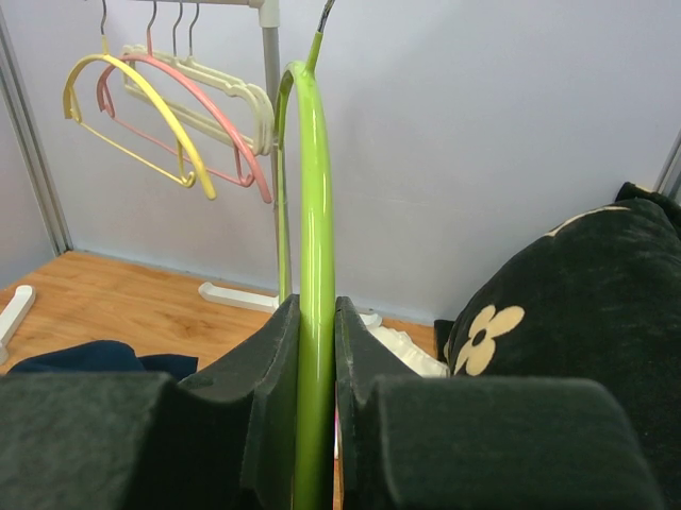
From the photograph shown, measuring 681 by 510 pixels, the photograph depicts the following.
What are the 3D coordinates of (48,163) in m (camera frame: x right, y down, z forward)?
(-0.651, -0.201, 0.922)

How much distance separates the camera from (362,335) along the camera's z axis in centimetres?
10.4

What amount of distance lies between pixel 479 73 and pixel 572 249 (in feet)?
0.99

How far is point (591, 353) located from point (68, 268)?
1008mm

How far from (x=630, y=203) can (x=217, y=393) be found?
2.214 ft

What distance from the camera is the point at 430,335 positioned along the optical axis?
31.29 inches

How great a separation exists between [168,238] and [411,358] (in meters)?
0.59

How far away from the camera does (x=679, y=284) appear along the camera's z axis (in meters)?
0.39

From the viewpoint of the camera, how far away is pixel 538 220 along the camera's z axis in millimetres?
699

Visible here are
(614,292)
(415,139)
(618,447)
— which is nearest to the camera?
(618,447)

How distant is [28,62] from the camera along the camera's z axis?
81.3cm

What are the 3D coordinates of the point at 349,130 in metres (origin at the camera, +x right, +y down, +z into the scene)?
(0.021, -0.212, 0.715)

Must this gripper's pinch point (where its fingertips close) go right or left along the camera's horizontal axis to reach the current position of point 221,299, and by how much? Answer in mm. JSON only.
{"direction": "left", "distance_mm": 227}

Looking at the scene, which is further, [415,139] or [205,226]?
[205,226]

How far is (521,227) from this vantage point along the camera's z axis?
2.339 ft

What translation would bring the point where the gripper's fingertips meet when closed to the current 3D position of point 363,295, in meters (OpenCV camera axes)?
(0.061, 0.072, 0.720)

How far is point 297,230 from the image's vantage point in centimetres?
80.0

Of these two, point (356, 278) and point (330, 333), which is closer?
point (330, 333)

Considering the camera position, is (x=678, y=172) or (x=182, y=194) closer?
(x=678, y=172)

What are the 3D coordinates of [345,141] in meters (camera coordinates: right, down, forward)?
(0.014, -0.194, 0.726)

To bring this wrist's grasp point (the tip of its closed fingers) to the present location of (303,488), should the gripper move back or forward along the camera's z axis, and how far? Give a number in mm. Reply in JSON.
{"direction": "back", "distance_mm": 49}

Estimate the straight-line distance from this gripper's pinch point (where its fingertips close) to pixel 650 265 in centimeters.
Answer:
42.9

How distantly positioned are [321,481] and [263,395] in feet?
0.17

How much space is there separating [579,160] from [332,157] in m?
0.40

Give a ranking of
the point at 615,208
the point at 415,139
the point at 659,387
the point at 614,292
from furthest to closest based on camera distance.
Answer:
the point at 415,139, the point at 615,208, the point at 614,292, the point at 659,387

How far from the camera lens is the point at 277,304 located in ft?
2.69

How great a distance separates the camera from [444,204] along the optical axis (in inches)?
28.77
